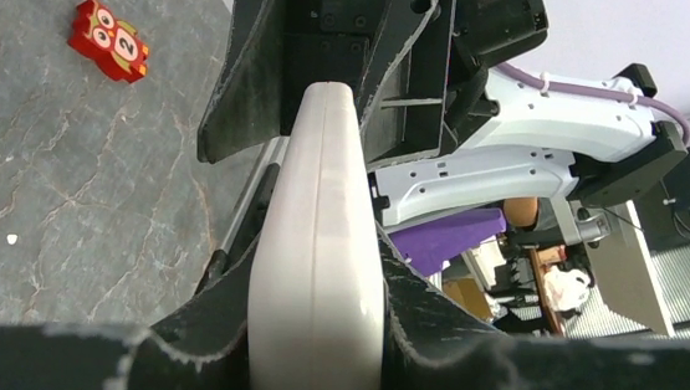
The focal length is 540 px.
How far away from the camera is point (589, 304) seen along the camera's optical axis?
3838 millimetres

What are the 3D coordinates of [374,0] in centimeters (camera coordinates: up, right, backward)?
(8.6, 1.3, -23.3)

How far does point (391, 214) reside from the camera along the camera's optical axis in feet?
1.738

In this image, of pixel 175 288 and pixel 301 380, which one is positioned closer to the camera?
pixel 301 380

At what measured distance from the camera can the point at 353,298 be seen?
75 millimetres

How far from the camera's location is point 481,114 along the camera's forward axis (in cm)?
38.3

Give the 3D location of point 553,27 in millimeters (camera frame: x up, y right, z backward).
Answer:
(233, 289, -735)

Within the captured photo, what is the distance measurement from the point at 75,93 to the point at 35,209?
0.110m

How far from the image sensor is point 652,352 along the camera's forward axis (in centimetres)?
3.5

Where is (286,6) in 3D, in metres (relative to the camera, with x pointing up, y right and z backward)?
(0.088, -0.027, -0.243)

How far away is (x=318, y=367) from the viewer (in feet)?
0.241

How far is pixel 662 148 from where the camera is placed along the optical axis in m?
0.463

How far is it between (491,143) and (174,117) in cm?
30.6

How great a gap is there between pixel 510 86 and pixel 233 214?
1.030ft

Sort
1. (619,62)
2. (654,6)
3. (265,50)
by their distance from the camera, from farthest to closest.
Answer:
(619,62) > (654,6) > (265,50)

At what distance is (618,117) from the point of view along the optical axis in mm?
447

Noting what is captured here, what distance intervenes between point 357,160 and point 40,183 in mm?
332

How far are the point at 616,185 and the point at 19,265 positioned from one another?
496mm

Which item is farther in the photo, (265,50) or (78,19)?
(78,19)

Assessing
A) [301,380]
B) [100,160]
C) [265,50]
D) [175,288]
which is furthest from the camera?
[175,288]

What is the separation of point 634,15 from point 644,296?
53.7 centimetres

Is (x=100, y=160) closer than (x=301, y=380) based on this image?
No

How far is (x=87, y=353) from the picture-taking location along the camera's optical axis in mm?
34
